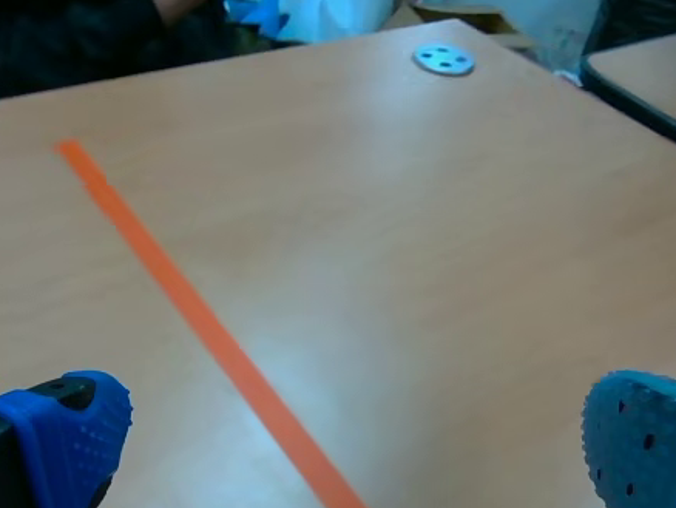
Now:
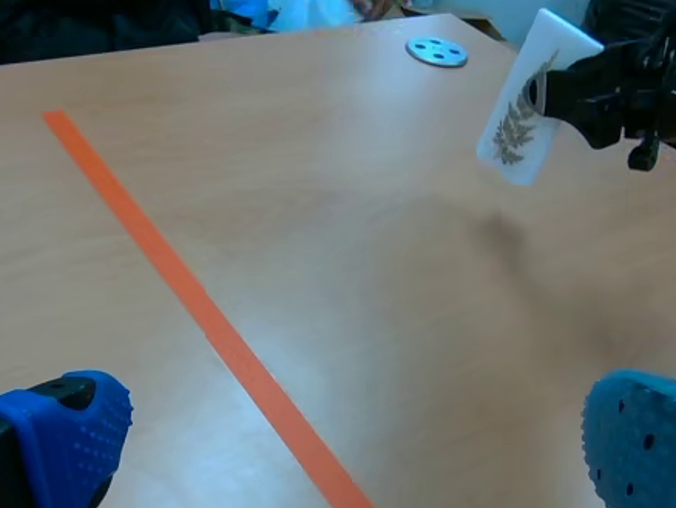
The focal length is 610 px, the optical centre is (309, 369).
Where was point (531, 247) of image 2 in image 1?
[539, 257]
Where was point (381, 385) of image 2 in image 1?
[389, 404]
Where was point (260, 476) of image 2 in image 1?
[269, 499]
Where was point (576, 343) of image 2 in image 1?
[585, 354]
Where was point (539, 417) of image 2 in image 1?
[547, 432]
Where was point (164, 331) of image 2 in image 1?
[175, 357]
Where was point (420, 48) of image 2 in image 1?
[427, 57]
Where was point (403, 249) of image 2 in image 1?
[410, 265]
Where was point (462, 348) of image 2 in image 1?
[469, 363]
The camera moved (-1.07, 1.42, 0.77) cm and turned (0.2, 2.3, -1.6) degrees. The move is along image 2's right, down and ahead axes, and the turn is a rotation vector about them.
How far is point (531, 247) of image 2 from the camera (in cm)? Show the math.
Same point in image 1: (539, 257)
Lens distortion: small
With the camera's turn undone = (539, 257) rotated by (-0.2, -2.3, 1.6) degrees = (514, 267)
Parallax in y = 267 - 247 = 20 px
Pixels from centre = 267 - 369 = -102 px
Depth = (focal length * move down - pixels from centre * move ahead) / parallax = (610 * 1.42 - (-102) * 0.77) / 20 = (866.2 - (-78.54)) / 20 = 944.74 / 20 = 47.2 cm
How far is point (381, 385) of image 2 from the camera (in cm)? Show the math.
Same point in image 1: (389, 404)
Lens distortion: small
With the camera's turn undone = (389, 404) rotated by (-0.2, -2.3, 1.6) degrees = (363, 408)
Parallax in y = 408 - 385 = 23 px
Pixels from centre = 408 - 369 = 39 px
Depth = (focal length * move down - pixels from centre * move ahead) / parallax = (610 * 1.42 - 39 * 0.77) / 23 = (866.2 - 30.03) / 23 = 836.17 / 23 = 36.4 cm
